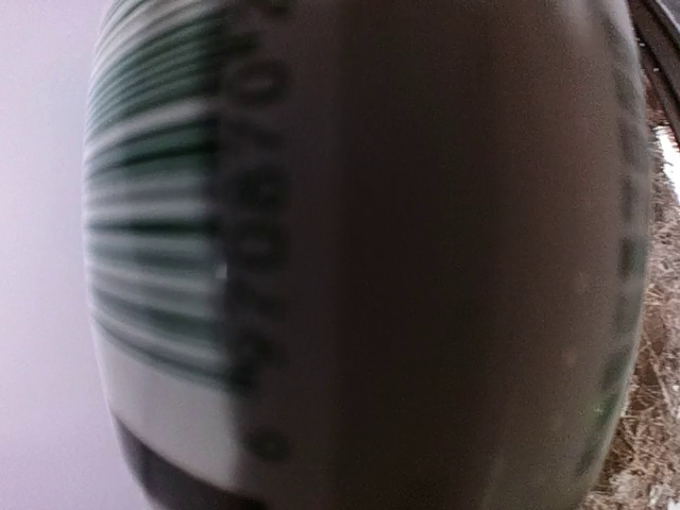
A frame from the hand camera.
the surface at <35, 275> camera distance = 45 cm.
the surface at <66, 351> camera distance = 47 cm.
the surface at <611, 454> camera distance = 17 cm.
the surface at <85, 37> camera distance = 53 cm.
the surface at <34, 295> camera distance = 45 cm.
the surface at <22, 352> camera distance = 41 cm.
